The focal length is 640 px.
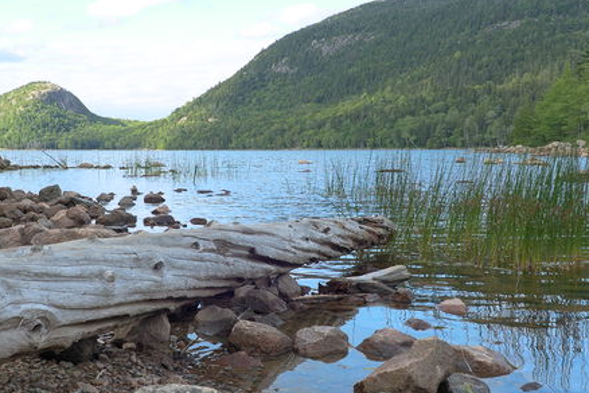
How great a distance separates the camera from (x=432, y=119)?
221 feet

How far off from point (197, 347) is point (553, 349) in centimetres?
298

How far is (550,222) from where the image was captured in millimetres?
8930

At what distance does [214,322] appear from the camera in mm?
5997

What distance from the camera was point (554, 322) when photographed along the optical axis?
6228 millimetres

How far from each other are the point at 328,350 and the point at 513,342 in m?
1.62

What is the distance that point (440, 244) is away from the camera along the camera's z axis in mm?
10379

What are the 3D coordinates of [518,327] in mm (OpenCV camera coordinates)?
(2040, 1211, 6108)

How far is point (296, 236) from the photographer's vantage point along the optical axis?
820cm

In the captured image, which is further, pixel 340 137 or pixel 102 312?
pixel 340 137

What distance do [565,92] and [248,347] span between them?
222 feet

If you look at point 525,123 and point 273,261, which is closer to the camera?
point 273,261

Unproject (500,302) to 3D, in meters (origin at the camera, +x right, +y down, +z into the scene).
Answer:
(2.17, 1.13, 7.04)

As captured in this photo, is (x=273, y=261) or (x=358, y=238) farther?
(x=358, y=238)

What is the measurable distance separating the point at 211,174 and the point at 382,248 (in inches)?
946

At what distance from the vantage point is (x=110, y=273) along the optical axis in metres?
4.66

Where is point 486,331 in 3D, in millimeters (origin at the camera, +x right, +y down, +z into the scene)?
(1725, 1234, 6012)

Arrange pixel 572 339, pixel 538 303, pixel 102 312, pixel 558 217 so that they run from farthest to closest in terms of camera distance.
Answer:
pixel 558 217, pixel 538 303, pixel 572 339, pixel 102 312

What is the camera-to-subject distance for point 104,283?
461 cm

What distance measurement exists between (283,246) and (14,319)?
13.4ft

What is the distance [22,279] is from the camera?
3972 mm

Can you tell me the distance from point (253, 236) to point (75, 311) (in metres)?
3.04

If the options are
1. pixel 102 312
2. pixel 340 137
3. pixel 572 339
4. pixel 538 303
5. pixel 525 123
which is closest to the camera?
pixel 102 312
